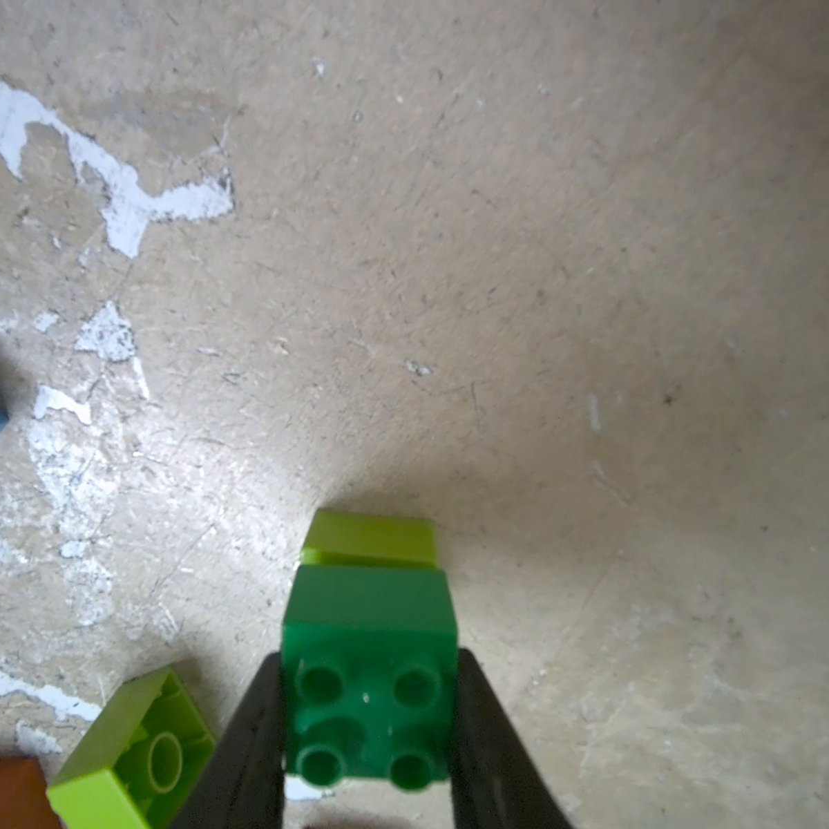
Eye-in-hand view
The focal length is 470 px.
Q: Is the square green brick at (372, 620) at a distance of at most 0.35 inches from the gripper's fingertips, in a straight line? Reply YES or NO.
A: NO
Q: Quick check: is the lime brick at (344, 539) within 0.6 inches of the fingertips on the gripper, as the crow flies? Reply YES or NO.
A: NO
